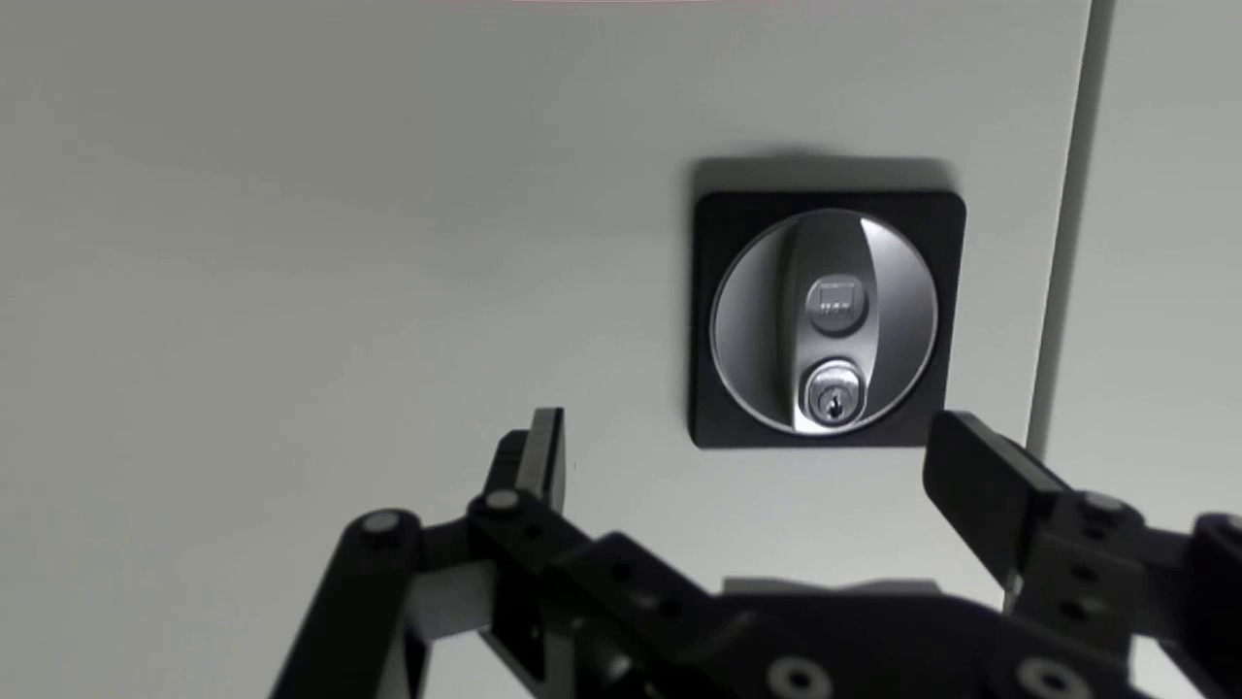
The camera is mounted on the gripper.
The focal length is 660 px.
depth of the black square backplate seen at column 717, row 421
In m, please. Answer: about 0.224 metres
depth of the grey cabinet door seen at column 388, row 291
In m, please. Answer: about 0.216 metres
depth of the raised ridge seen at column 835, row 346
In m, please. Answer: about 0.208 metres
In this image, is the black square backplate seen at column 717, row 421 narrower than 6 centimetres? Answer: no
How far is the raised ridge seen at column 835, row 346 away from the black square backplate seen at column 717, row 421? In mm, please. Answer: about 46 millimetres
